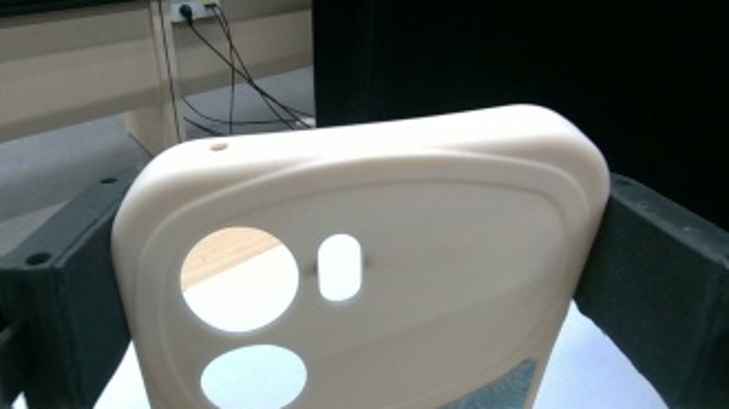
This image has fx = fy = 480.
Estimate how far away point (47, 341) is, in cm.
6.6
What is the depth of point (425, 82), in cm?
139.4
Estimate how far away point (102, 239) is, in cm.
7.4
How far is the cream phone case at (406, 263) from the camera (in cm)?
8.4
